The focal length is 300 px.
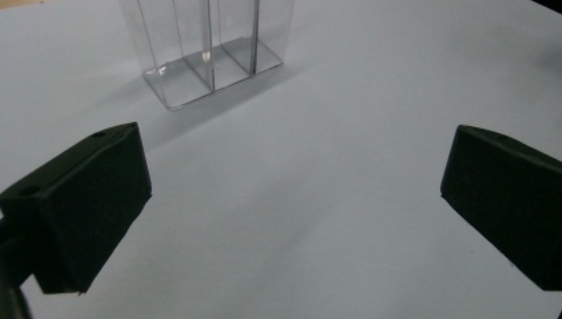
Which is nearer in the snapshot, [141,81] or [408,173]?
[408,173]

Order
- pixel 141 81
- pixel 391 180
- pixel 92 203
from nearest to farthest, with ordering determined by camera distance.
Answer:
pixel 92 203 → pixel 391 180 → pixel 141 81

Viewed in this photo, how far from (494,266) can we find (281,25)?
24.9 cm

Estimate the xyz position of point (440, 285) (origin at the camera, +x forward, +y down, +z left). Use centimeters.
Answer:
(19.6, 8.4, -10.6)

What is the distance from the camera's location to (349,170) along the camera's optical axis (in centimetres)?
23.9

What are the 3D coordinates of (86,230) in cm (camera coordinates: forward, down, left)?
(6.2, 1.5, 4.1)

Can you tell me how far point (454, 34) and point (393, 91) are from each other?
0.527 ft

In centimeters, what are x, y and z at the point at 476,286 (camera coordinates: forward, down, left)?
(19.8, 8.6, -13.1)

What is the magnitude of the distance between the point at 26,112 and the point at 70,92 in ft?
0.114

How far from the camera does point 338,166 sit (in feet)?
0.788

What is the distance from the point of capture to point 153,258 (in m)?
0.183

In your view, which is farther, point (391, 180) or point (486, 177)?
point (391, 180)

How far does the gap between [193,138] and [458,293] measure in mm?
219

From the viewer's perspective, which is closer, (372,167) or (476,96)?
(372,167)

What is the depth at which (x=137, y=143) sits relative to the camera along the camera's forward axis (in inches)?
3.19

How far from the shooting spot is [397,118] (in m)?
0.280

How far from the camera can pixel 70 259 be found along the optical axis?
58mm

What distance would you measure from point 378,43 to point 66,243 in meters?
0.363

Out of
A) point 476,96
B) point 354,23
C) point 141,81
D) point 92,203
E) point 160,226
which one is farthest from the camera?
point 354,23

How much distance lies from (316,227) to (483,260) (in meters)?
0.122

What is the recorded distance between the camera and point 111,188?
7.0cm

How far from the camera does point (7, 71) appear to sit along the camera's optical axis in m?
0.252

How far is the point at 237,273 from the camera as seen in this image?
0.184 meters
